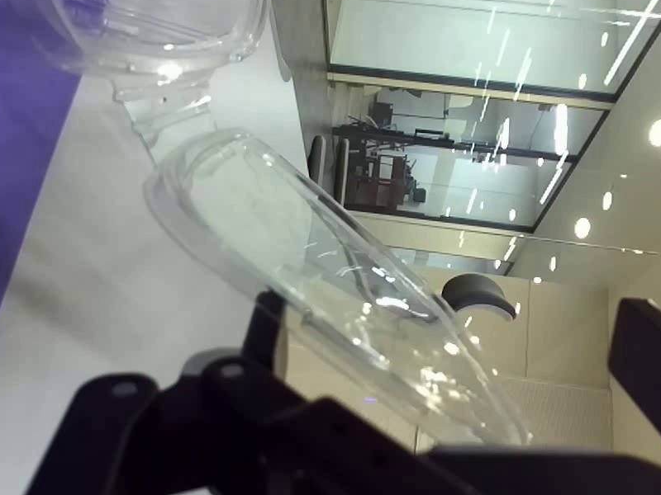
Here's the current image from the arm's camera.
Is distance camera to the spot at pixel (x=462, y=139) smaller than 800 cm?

Yep.

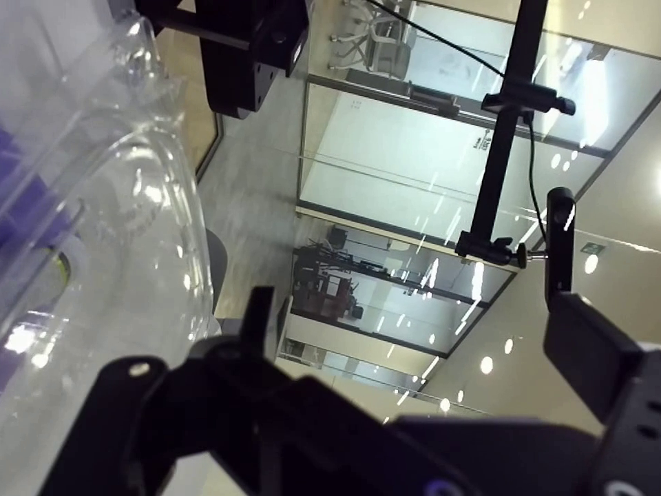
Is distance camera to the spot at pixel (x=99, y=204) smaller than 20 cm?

Nope.

